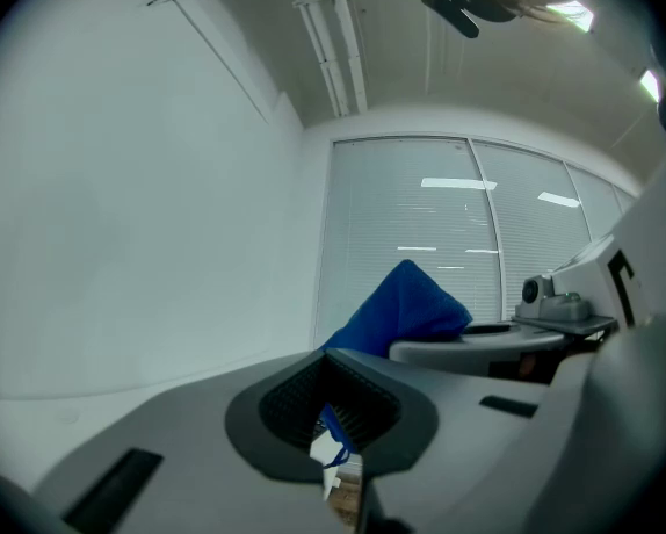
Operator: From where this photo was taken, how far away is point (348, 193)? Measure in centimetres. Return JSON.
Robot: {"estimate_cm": 110.6}
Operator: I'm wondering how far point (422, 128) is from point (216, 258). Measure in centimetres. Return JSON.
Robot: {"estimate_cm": 162.3}
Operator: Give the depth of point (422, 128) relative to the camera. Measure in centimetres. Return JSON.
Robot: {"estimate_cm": 105.3}
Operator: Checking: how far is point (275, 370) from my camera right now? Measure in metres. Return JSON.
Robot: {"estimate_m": 0.077}
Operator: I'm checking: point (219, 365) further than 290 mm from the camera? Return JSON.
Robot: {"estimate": true}
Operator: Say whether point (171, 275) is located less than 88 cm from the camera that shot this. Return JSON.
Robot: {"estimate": true}
